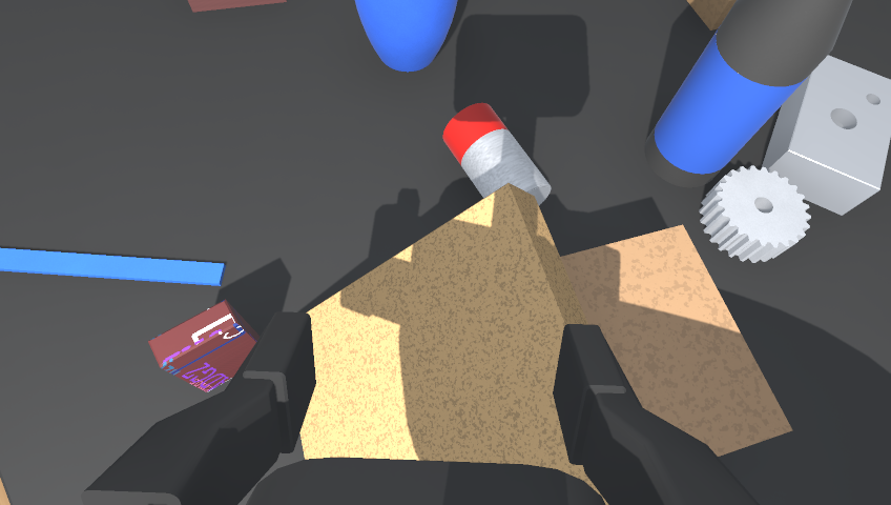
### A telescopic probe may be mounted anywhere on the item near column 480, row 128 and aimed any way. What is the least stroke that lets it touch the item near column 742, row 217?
9.1 centimetres

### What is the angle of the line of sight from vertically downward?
25 degrees

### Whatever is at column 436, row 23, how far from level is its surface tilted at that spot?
83 degrees

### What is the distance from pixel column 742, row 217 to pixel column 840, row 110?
10.0 centimetres

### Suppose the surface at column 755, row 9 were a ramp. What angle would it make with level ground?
71 degrees

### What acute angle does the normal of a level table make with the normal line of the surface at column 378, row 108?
0 degrees

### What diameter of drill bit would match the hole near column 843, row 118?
1.5 centimetres

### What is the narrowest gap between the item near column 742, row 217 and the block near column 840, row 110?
0.9 centimetres

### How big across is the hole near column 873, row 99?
0.8 centimetres

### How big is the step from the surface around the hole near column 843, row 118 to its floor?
0.9 centimetres

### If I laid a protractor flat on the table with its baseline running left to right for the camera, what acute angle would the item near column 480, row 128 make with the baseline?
60 degrees

